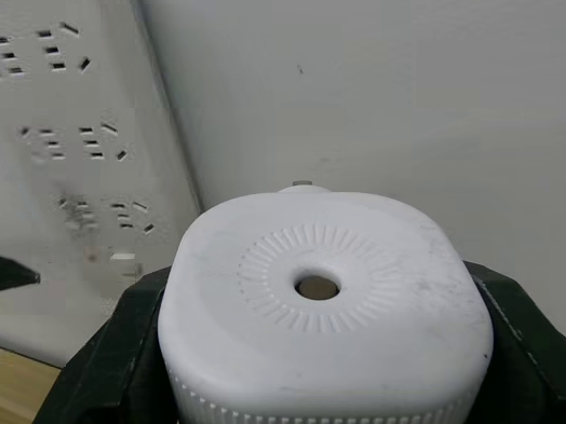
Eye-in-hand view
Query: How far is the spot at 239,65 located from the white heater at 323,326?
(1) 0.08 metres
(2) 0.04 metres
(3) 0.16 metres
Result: 3
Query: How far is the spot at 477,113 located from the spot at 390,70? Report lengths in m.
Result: 0.04 metres.
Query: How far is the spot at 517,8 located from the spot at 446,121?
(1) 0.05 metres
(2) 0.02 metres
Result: 1
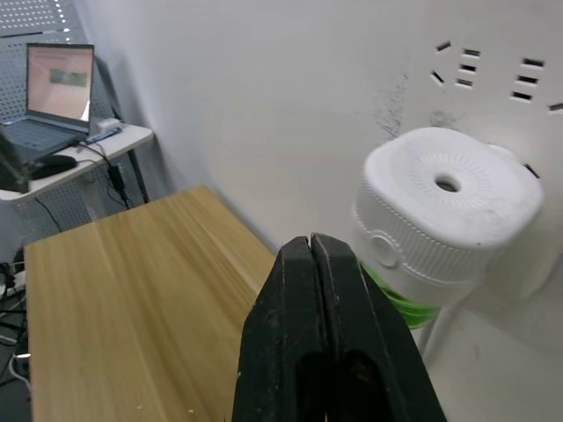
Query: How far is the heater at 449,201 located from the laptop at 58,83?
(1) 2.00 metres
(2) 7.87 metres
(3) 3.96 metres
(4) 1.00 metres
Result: 4
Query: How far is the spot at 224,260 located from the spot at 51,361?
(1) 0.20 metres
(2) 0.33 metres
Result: 1
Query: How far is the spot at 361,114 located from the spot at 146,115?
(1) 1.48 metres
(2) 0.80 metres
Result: 2
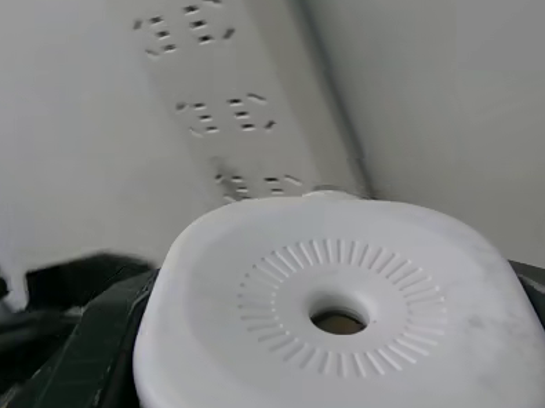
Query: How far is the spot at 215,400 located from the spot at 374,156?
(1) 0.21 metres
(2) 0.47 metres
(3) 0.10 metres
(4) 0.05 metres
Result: 1
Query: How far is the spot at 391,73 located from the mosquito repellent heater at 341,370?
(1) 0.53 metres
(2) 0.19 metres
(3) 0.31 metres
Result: 2
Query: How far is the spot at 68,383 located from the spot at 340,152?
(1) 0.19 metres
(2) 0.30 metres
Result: 1
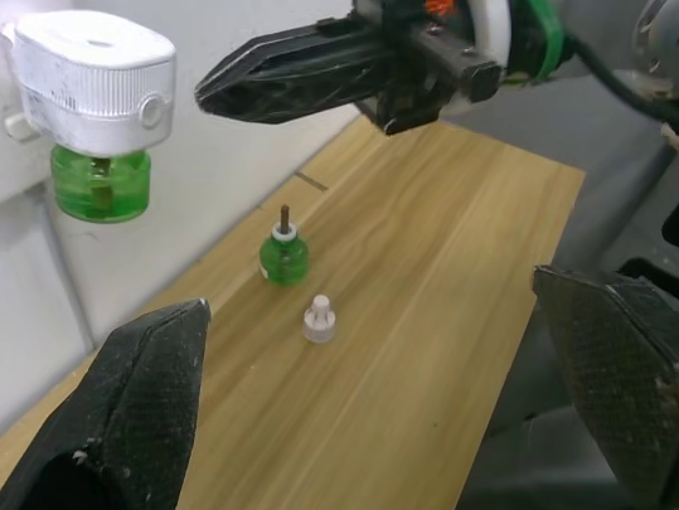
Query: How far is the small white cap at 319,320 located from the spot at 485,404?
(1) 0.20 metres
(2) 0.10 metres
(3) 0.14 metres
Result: 3
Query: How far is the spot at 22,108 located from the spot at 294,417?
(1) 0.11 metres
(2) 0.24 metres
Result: 2
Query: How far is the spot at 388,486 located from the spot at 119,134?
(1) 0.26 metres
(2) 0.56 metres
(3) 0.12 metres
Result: 1
